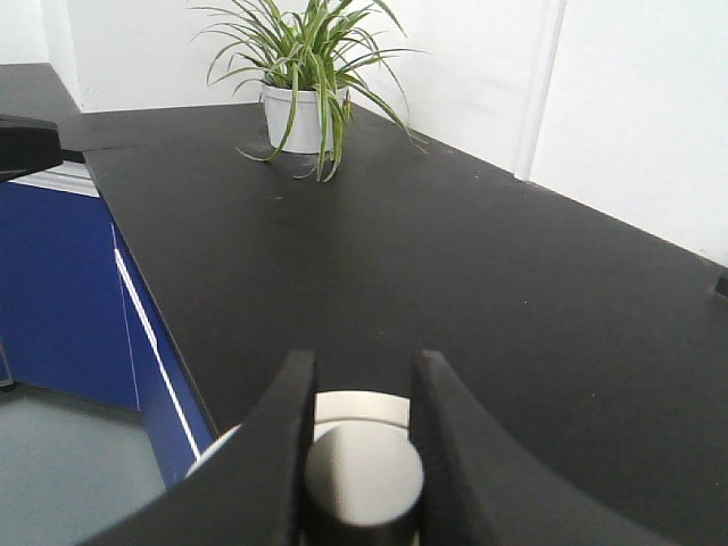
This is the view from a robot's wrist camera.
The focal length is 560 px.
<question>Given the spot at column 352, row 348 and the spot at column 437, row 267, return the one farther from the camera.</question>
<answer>spot at column 437, row 267</answer>
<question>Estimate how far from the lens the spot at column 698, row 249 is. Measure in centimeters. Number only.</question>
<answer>84.3</answer>
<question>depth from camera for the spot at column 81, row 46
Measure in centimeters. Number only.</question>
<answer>124.9</answer>
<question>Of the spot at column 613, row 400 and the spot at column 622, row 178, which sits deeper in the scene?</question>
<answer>spot at column 622, row 178</answer>
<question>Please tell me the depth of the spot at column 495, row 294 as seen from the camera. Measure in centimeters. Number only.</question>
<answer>70.5</answer>
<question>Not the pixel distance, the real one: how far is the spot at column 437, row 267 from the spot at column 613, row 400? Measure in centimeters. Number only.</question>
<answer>28.4</answer>
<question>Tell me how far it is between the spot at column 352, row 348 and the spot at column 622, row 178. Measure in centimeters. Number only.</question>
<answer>60.2</answer>
